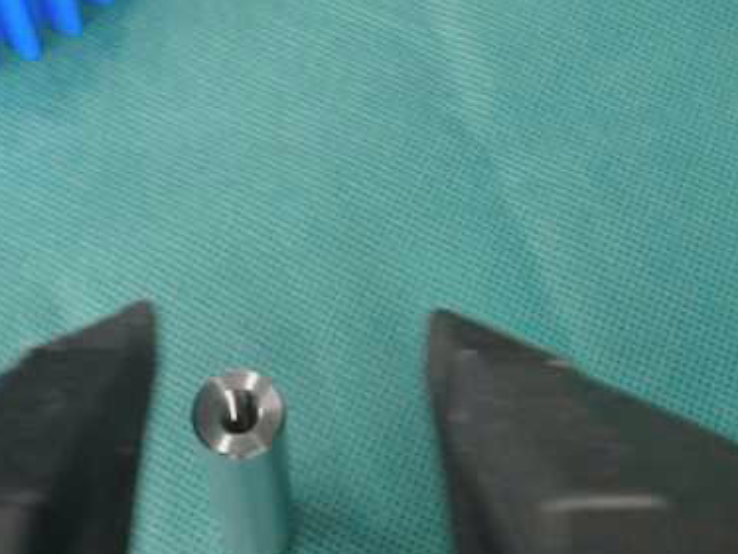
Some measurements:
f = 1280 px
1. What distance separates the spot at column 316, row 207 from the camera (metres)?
0.229 m or so.
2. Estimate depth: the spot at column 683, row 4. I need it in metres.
Roughly 0.252 m from the viewpoint.
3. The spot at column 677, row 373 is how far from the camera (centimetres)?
Estimated at 21.3 cm.
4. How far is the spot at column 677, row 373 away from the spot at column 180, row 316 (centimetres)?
About 8.3 cm.
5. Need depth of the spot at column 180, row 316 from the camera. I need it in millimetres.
That's 218 mm.
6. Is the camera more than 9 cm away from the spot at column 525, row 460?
Yes.
